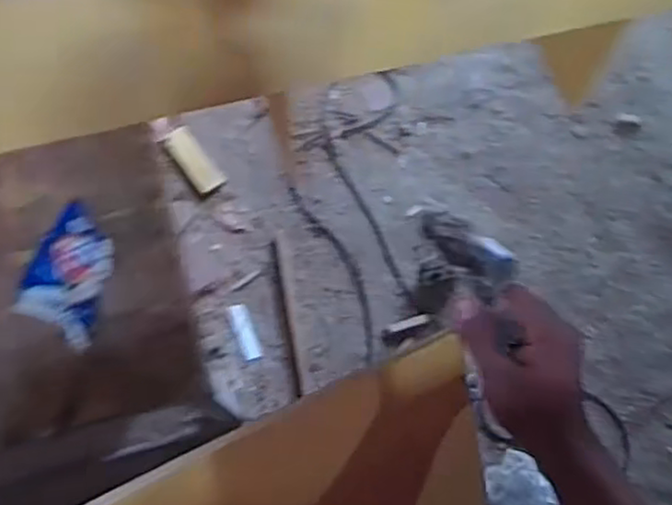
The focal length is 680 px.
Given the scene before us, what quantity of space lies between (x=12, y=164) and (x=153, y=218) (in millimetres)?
221

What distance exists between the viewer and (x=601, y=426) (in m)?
1.658

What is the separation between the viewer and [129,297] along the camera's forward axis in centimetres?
83.2

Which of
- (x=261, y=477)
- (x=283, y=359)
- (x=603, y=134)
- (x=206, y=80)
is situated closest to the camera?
(x=261, y=477)

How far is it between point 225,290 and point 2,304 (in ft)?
2.768

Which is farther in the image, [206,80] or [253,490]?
[206,80]

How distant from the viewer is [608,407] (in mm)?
1655

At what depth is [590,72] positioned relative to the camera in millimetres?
858

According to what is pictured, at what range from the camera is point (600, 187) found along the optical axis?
6.055 feet

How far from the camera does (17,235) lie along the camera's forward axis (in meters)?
0.890

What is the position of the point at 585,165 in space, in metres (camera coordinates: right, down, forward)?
(0.686, -0.239, 1.869)

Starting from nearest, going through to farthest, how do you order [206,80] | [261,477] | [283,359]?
[261,477], [206,80], [283,359]

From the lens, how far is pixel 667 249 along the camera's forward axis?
1.811 m

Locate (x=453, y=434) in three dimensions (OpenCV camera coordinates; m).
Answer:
(0.106, 0.164, 0.613)

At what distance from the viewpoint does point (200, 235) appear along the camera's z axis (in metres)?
1.726

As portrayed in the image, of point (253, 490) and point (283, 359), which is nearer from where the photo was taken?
point (253, 490)

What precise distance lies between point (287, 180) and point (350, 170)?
176 millimetres

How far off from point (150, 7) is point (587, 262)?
1505mm

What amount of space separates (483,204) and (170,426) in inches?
39.38

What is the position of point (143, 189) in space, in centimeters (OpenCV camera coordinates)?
(-24.8, -8.1, 87.5)

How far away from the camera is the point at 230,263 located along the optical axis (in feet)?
5.671

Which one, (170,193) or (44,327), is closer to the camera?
(44,327)

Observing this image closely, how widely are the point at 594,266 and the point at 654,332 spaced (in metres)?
0.218
